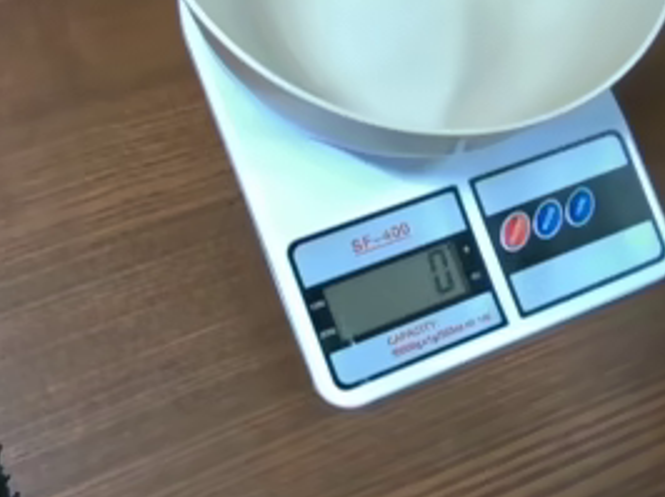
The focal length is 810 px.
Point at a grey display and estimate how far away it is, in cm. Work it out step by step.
Position in the image: (418, 280)
Edges: (334, 315), (459, 265)
Span in the image = sqrt((459 - 334)^2 + (315 - 265)^2) = 135 px
True span: about 4.9 cm
Depth = focal length * true span / span in the image = 810 * 4.9 / 135 = 29.4 cm
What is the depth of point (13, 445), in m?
0.272
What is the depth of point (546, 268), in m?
0.307
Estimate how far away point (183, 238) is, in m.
0.302
